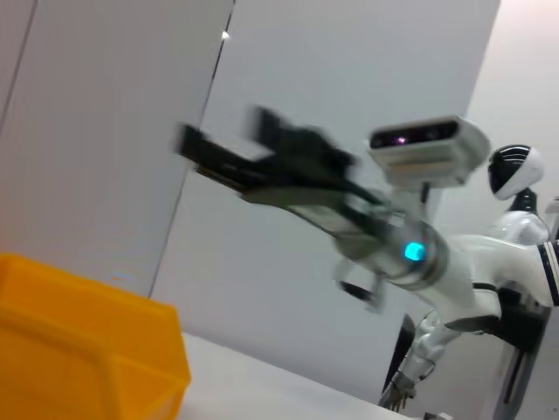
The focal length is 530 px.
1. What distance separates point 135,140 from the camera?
Around 701 millimetres.
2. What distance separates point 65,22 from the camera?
Around 524 millimetres.
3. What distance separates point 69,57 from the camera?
Around 543 millimetres.
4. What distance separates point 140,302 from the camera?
Around 521 millimetres.
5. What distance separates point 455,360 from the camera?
Around 2356 millimetres.
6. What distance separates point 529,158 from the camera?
Around 2047 millimetres.
